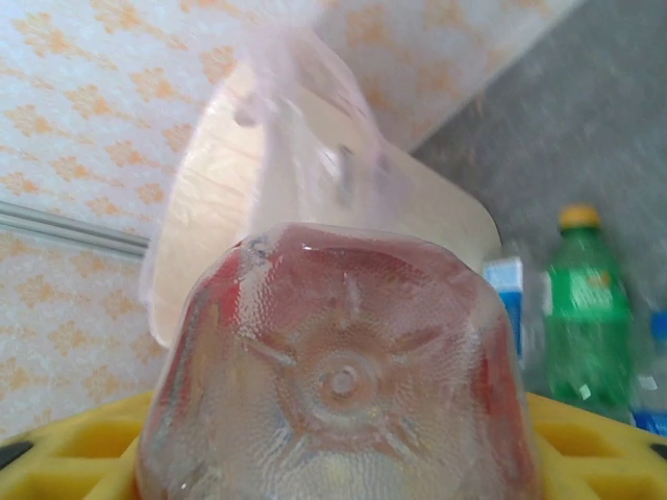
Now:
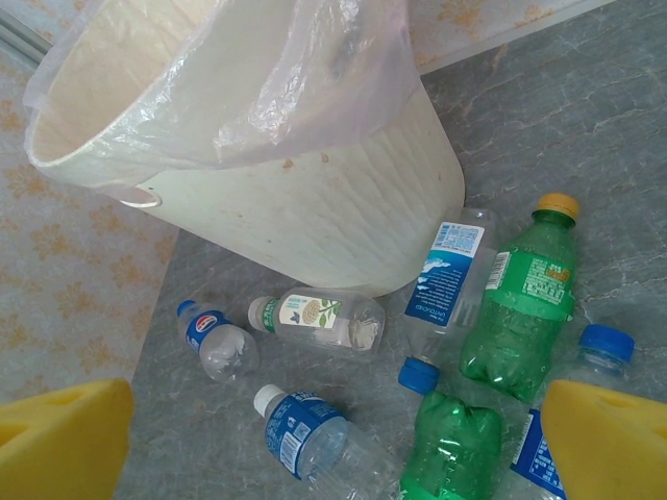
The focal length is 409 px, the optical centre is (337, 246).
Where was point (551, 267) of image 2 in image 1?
[591, 278]
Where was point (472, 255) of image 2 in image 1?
[520, 287]
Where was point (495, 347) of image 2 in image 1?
[571, 363]
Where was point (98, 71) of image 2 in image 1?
[179, 253]
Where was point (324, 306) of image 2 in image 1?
hidden
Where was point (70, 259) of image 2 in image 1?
hidden
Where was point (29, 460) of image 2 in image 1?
on the gripper
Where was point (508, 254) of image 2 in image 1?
[548, 280]
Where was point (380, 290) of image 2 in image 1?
hidden
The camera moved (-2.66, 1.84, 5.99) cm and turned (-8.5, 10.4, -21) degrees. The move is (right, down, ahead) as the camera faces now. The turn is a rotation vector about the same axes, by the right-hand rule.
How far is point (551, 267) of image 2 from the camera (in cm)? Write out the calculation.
Match in image 1: (591, 278)
Lens distortion: small
Without the rotation = (591, 278) rotated by (8.5, -10.4, 21) degrees = (482, 286)
Parallax in x = 482 - 551 = -69 px
Pixels from centre = 482 - 337 = 145 px
Depth = (focal length · move right - pixels from centre · move ahead) / parallax = (409 · (-2.66) - 145 · 5.99) / (-69) = (-1087.94 - 868.55) / (-69) = -1956.49 / (-69) = 28.4 cm
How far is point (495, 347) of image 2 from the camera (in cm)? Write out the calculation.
Match in image 1: (571, 363)
Lens distortion: small
Without the rotation = (571, 363) rotated by (8.5, -10.4, 21) degrees = (436, 349)
Parallax in x = 436 - 495 = -59 px
Pixels from centre = 436 - 337 = 99 px
Depth = (focal length · move right - pixels from centre · move ahead) / parallax = (409 · (-2.66) - 99 · 5.99) / (-59) = (-1087.94 - 593.01) / (-59) = -1680.95 / (-59) = 28.5 cm
